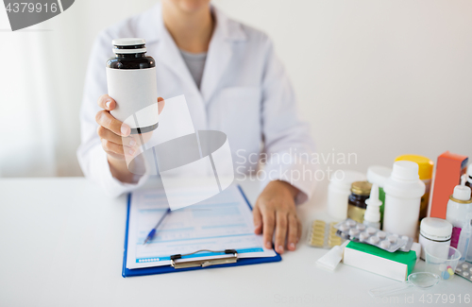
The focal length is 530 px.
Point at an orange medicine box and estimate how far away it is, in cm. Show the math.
Pixel: (446, 181)
Edge pixels: (433, 216), (455, 154)
Apparent size = sqrt((455 - 433)^2 + (216 - 154)^2) = 66 px
Actual size ≈ 10.4 cm
Depth = focal length * actual size / apparent size = 530 * 10.4 / 66 = 83.5 cm
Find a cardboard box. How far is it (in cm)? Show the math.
Pixel: (379, 260)
Edge pixels: (345, 252), (413, 267)
Apparent size = sqrt((413 - 345)^2 + (267 - 252)^2) = 70 px
Actual size ≈ 10.0 cm
Depth = focal length * actual size / apparent size = 530 * 10.0 / 70 = 75.7 cm
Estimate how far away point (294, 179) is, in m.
1.00
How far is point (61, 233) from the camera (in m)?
0.87
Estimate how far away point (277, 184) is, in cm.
99.5
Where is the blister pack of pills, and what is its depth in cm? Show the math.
Pixel: (373, 236)
Edge pixels: (334, 226), (411, 247)
Apparent size = sqrt((411 - 334)^2 + (247 - 226)^2) = 80 px
Actual size ≈ 11.8 cm
Depth = focal length * actual size / apparent size = 530 * 11.8 / 80 = 78.2 cm
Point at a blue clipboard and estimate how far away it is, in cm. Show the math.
Pixel: (171, 270)
Edge pixels: (124, 257), (278, 255)
Apparent size = sqrt((278 - 124)^2 + (257 - 255)^2) = 154 px
Actual size ≈ 22.1 cm
Depth = focal length * actual size / apparent size = 530 * 22.1 / 154 = 76.1 cm
